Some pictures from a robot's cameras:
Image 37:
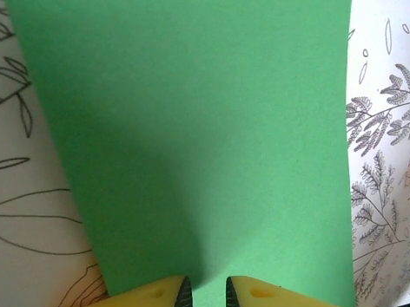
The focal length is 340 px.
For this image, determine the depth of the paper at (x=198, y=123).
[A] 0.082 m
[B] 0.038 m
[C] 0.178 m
[A]
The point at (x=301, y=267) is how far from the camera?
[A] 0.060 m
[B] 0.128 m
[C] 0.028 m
[B]
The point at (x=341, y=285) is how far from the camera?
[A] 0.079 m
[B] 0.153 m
[B]
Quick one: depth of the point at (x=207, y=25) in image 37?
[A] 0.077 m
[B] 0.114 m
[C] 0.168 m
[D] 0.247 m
[A]
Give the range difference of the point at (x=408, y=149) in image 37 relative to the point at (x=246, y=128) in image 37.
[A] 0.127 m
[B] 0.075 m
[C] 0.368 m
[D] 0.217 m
[B]
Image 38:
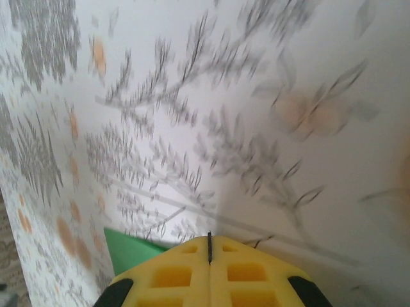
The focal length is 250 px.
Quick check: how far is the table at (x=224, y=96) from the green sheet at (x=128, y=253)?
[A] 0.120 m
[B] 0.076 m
[A]
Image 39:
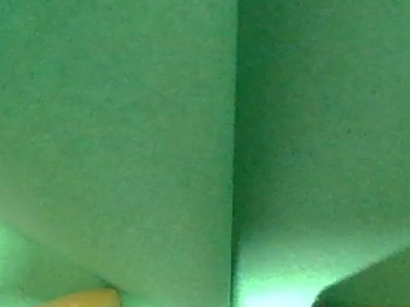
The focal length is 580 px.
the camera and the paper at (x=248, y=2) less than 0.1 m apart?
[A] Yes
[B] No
[A]
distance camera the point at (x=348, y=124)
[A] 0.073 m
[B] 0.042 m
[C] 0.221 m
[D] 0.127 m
[A]
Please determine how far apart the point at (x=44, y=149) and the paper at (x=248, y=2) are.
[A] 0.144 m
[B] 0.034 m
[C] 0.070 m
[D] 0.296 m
[B]
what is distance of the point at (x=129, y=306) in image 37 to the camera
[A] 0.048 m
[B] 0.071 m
[B]
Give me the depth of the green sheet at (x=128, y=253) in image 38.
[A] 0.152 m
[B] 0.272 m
[A]
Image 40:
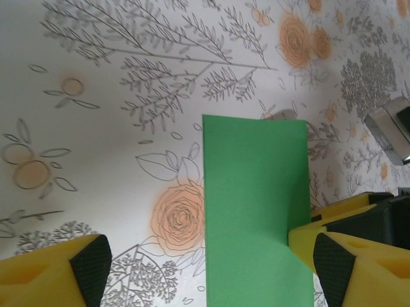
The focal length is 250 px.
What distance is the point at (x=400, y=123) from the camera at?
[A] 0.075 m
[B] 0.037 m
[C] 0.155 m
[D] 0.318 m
[C]
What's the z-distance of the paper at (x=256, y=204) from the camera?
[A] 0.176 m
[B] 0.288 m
[A]
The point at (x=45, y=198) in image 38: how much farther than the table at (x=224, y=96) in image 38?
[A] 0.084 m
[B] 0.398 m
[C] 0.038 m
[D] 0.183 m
[D]
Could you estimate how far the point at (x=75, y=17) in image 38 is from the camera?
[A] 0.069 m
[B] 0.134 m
[B]
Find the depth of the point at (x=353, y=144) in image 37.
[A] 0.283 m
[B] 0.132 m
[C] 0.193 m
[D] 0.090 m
[B]
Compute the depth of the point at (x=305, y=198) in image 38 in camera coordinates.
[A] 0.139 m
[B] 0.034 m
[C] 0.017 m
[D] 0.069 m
[D]
